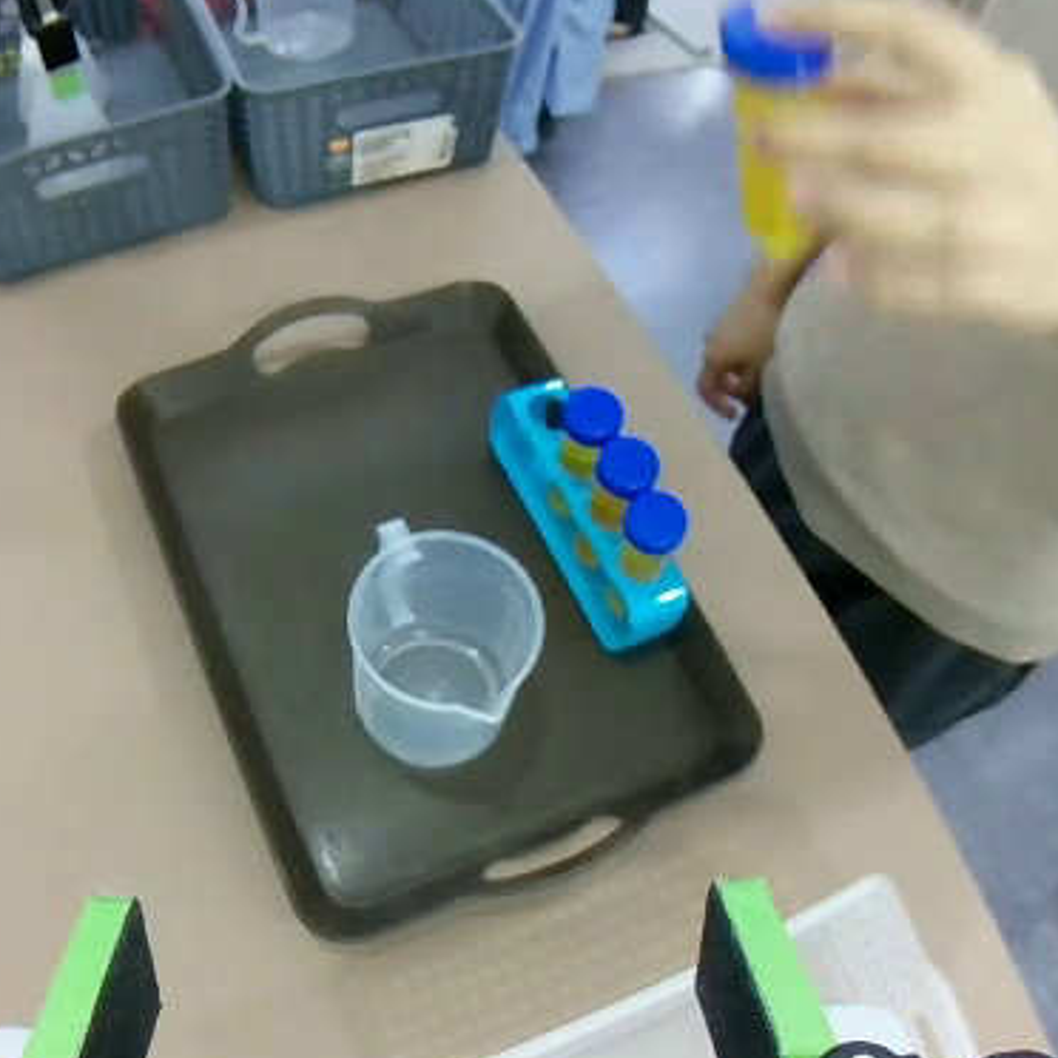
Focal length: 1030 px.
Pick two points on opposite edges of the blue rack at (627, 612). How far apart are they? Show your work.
Physical size: about 17.3 cm
Opposite edges: (520, 391), (655, 635)
Apparent size = sqrt((655 - 520)^2 + (635 - 391)^2) = 279 px
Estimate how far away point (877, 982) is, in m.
0.503
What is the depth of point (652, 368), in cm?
72.1
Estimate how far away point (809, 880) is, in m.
0.566
